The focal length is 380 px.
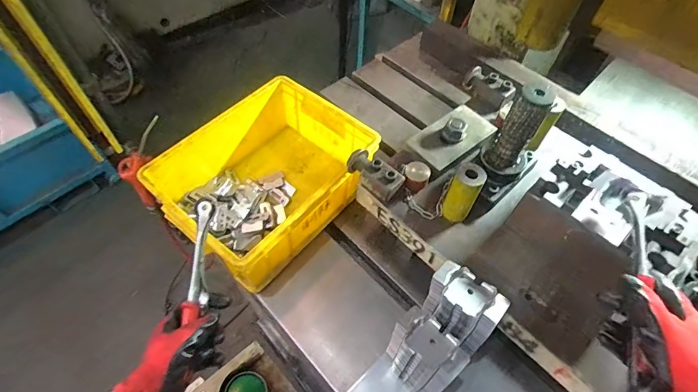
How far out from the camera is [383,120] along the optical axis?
90.0cm

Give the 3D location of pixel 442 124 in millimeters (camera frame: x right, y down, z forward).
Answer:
(163, -125, 669)

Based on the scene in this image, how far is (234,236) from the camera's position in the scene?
26.09 inches

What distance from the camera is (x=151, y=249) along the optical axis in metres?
1.94

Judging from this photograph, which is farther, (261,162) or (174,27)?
(174,27)

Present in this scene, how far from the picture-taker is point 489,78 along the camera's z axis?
734 millimetres

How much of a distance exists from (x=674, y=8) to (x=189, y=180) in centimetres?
70.4

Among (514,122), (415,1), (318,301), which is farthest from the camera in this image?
(415,1)

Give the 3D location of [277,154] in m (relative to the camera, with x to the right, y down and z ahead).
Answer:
(-0.152, -0.089, 0.815)

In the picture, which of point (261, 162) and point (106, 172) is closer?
point (261, 162)

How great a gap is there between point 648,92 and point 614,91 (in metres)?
0.09

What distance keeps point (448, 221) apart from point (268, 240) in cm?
27.5

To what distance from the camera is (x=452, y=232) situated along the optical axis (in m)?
0.58

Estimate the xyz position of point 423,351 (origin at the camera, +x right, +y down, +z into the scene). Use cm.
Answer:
(9.3, 19.3, 47.7)

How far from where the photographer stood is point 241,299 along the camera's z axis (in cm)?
168.4

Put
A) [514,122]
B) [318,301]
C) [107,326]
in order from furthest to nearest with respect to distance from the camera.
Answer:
[107,326], [318,301], [514,122]

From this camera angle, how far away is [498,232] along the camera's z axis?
579 millimetres

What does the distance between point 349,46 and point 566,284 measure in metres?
1.76

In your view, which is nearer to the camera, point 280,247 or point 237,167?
point 280,247

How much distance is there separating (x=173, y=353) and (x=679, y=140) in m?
1.27

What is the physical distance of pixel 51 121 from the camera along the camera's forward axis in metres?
1.60

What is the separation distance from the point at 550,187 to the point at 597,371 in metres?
0.24

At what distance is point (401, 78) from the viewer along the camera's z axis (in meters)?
0.99
